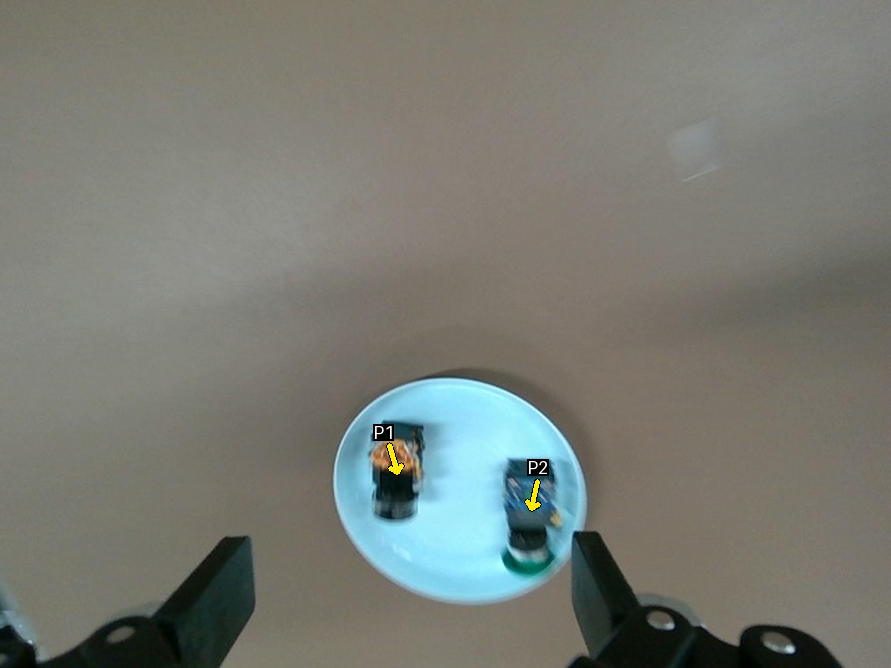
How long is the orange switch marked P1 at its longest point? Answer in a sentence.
I'd say 7.2 centimeters.
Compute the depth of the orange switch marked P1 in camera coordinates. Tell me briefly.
Somewhere near 39.0 centimeters.
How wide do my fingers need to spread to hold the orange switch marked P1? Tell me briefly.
Just about 3.7 centimeters.
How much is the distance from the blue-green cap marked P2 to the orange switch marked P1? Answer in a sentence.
It's about 9.9 centimeters.
